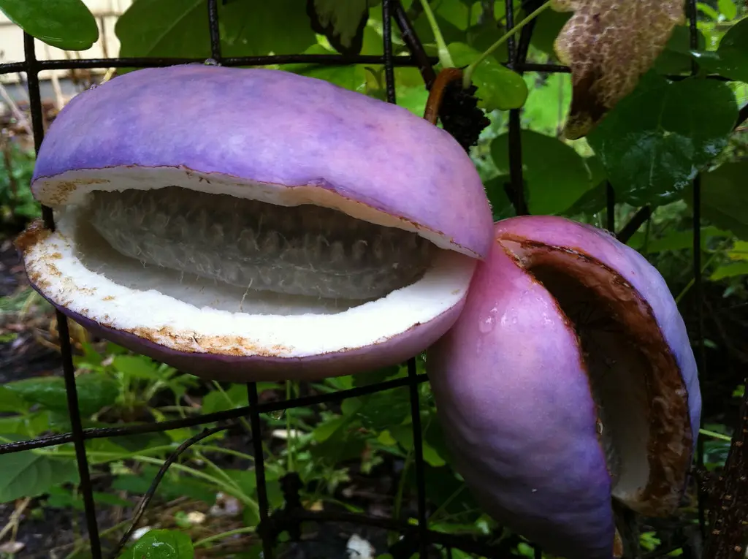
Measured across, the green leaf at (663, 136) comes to 2.8 cm.
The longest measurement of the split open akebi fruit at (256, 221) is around 9.6 cm.
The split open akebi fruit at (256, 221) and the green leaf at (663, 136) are 11.6 cm apart.
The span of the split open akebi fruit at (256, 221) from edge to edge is 6.5 cm.
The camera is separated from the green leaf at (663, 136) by 24.7 cm.
